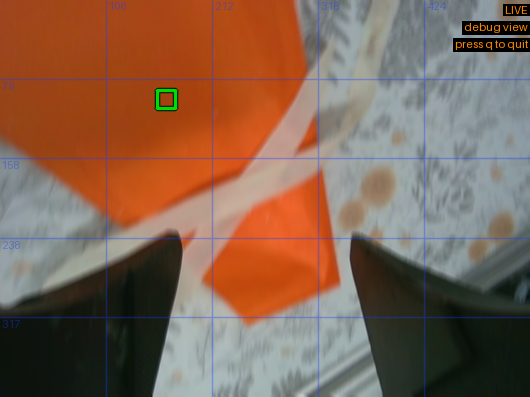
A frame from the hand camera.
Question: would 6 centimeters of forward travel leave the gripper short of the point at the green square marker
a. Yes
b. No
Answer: a.

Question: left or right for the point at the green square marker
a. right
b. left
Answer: b.

